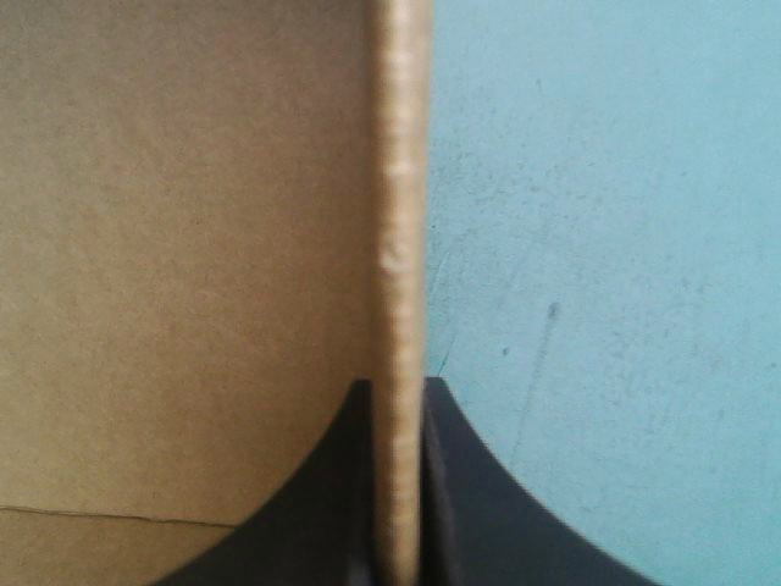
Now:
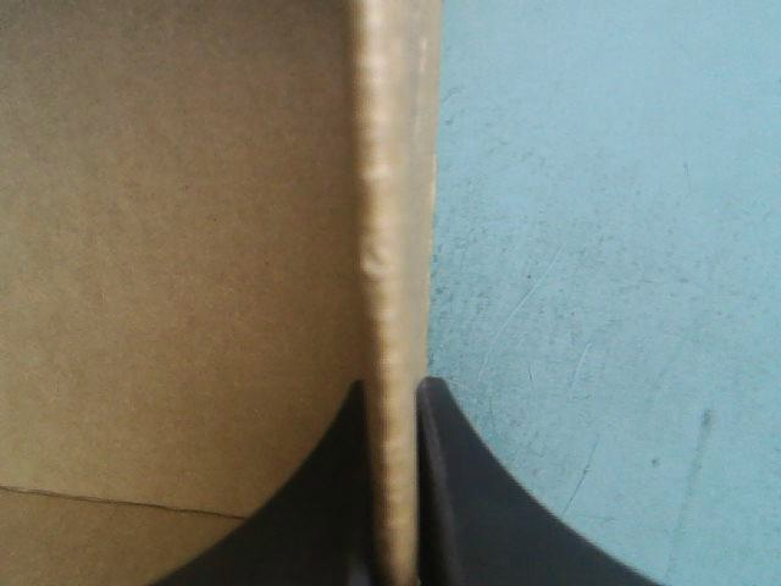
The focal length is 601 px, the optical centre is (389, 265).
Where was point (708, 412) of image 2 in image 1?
[554, 304]
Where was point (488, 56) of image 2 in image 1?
out of view
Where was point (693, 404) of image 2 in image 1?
[541, 299]
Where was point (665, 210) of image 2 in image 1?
[518, 125]
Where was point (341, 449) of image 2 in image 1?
on the gripper
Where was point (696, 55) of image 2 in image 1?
out of view
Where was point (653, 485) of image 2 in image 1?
[504, 371]
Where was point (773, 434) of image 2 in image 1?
[612, 321]
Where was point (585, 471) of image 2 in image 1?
[443, 363]
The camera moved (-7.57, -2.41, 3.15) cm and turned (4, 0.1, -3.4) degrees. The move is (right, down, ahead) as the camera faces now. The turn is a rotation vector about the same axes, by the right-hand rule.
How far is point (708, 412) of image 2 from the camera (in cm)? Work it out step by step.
Match in image 1: (554, 304)
Lens distortion: small
Corrected for the turn = (554, 304) rotated by (-4, -0.1, 3.4) degrees = (550, 356)
Disparity in x = 550 - 708 = -158 px
Pixels from centre = 550 - 389 = 161 px
Depth = (focal length * move right - pixels from centre * move ahead) / disparity = (601 * (-7.57) - 161 * 3.15) / (-158) = (-4549.57 - 507.15) / (-158) = -5056.72 / (-158) = 32.0 cm
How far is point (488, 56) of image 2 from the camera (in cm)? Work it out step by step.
Match in image 1: out of view, so can't triangulate
Estimated depth: about 37.2 cm
